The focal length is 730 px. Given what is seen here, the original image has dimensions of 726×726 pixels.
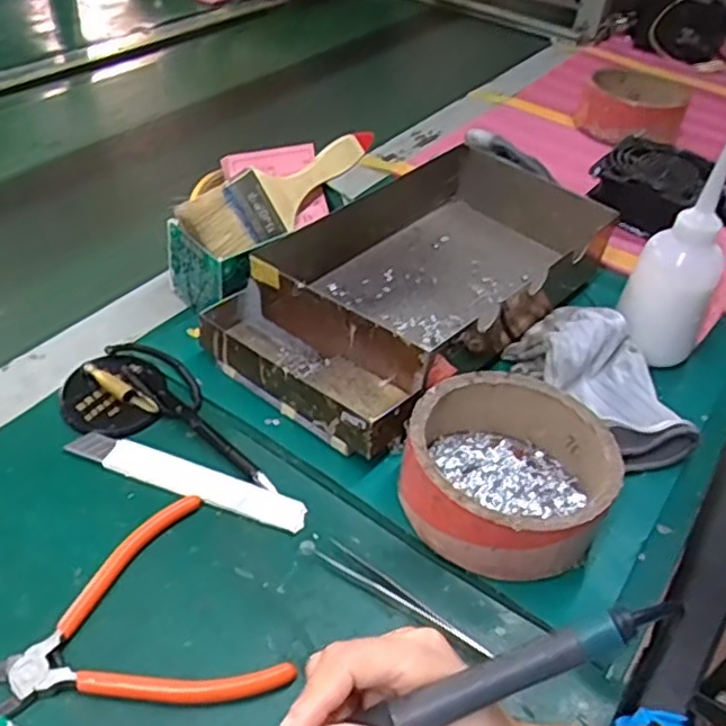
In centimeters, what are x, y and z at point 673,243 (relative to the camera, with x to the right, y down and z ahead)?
(22.1, -8.5, 52.3)

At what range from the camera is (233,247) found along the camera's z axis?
1.767 ft

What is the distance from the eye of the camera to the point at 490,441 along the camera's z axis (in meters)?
0.487

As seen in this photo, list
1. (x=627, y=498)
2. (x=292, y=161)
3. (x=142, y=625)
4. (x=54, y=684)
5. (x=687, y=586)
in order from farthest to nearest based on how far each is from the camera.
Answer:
(x=687, y=586)
(x=292, y=161)
(x=627, y=498)
(x=142, y=625)
(x=54, y=684)

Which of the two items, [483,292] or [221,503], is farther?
[483,292]

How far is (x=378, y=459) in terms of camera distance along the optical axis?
0.472 metres

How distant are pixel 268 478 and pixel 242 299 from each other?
0.503ft

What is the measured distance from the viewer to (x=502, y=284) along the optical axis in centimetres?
61.8

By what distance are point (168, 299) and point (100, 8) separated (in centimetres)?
94.9

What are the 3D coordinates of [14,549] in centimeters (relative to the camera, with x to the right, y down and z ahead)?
(-19.6, 10.5, 40.3)

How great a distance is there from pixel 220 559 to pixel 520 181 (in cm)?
42.6

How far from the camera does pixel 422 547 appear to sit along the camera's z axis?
16.90 inches

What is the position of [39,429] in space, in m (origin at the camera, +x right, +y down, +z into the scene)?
(-0.209, 0.043, 0.465)

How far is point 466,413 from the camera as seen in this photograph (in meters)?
0.493

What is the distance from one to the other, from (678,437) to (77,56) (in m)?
0.860

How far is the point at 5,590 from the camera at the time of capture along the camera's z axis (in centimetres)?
38.5

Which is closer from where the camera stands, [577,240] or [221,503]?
[221,503]

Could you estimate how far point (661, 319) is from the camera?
562 millimetres

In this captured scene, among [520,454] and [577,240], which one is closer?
[520,454]

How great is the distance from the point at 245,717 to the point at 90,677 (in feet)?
0.254

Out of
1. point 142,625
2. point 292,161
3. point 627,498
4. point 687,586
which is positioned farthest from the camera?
point 687,586

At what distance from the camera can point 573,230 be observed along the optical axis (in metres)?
0.643

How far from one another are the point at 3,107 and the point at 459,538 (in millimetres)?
708
